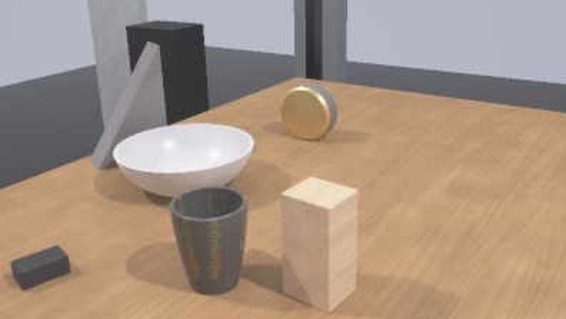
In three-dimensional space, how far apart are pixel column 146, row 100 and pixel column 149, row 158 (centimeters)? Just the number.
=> 8.5
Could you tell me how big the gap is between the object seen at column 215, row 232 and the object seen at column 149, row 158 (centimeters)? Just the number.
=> 10.6
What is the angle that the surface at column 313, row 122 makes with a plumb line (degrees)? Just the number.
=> 0
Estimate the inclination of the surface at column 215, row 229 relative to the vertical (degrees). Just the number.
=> 4
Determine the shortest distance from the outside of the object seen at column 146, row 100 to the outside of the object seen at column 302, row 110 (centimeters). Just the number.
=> 17.9
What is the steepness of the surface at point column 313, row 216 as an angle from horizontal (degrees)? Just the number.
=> 90
